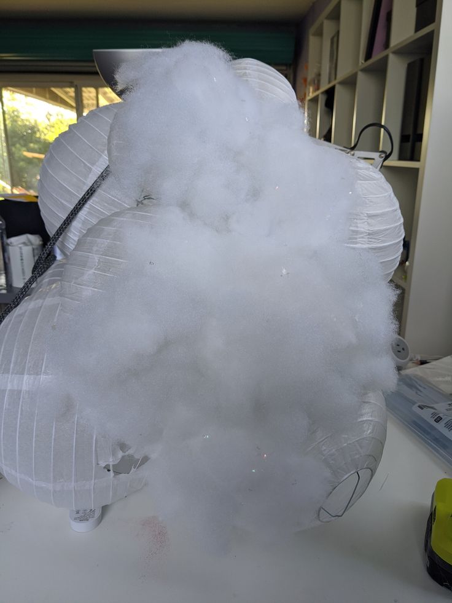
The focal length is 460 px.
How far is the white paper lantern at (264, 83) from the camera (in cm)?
50.9
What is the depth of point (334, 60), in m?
2.477
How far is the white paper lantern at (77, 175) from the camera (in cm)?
56.7
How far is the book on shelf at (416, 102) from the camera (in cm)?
148.3
